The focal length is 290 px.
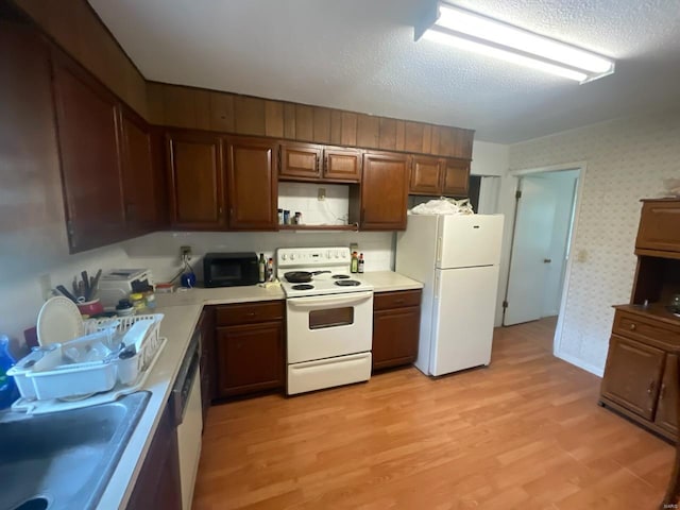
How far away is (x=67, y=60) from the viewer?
1.11 metres

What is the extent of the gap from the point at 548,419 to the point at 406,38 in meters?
2.81

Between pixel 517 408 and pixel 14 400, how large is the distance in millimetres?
3005

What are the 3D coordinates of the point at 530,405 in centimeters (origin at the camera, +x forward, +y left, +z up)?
(238, -158, -125)

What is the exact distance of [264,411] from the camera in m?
2.24

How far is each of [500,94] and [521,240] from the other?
2269 mm

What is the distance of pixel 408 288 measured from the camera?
8.88ft

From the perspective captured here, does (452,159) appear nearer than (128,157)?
No

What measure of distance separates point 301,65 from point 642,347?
10.2ft

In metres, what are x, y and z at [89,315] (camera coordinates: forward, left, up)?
(1.55, 1.36, -0.33)

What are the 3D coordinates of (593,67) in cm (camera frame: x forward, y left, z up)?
(167, -148, 109)

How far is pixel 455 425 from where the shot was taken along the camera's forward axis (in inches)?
84.2

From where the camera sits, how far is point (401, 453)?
189 centimetres

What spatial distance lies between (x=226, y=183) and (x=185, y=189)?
12.2 inches

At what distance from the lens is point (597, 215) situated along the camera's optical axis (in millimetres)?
2795

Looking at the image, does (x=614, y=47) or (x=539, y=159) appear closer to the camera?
(x=614, y=47)

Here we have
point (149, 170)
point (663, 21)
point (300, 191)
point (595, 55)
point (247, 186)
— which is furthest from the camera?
point (300, 191)

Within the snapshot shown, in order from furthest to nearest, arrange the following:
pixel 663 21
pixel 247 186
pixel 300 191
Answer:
pixel 300 191 → pixel 247 186 → pixel 663 21

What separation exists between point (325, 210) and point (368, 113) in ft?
3.24

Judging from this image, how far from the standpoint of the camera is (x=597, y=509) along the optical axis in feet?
5.08

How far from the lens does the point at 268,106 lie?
2.33 m

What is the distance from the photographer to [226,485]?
1.64 metres

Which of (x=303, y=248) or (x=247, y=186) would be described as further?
(x=303, y=248)
